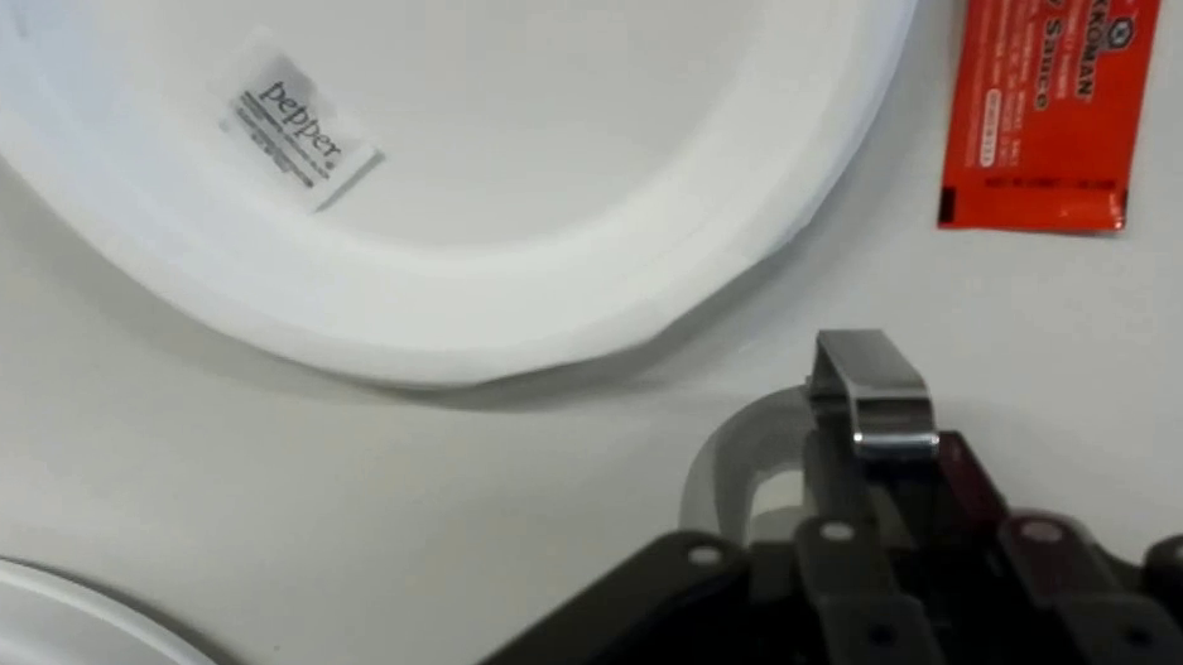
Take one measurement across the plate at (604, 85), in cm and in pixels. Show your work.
Real size ≈ 19.4 cm
Edge pixels: (5, 157), (850, 157)
Size in pixels = 850 - 5 = 845 px
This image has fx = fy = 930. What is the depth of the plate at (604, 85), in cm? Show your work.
Depth = focal length · real size / size in pixels = 930 · 19.4 / 845 = 21.4 cm
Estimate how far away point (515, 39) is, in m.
0.22
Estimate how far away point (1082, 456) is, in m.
0.27
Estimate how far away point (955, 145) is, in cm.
23.5
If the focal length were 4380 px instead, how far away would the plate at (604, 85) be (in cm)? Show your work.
Depth = focal length · real size / size in pixels = 4380 · 19.4 / 845 = 100.6 cm
